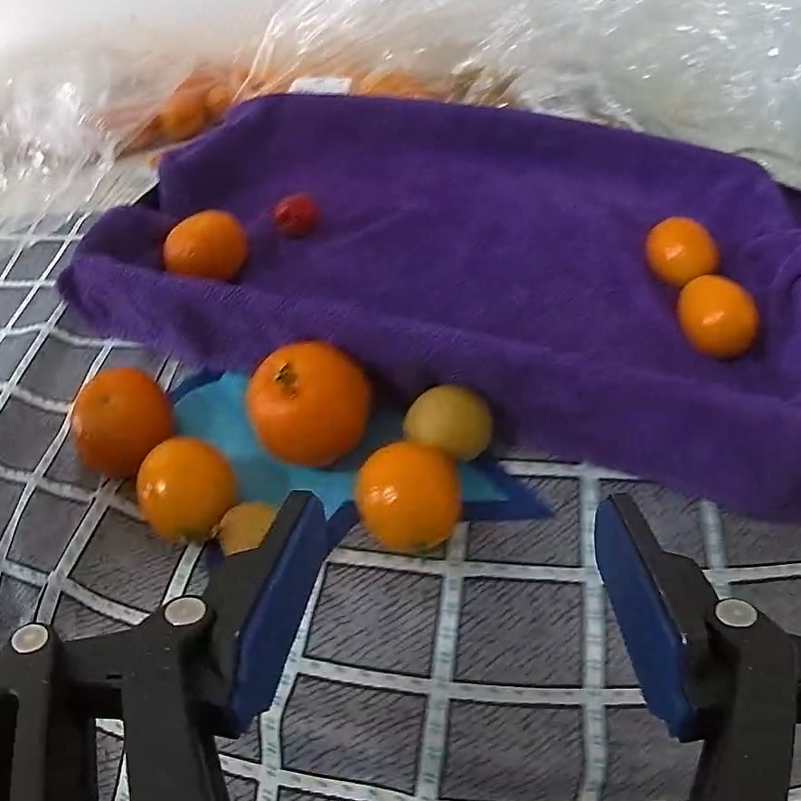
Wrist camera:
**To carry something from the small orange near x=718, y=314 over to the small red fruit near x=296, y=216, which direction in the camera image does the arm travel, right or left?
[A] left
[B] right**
[A]

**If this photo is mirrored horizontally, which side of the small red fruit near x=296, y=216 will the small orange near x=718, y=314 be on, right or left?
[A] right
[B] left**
[B]

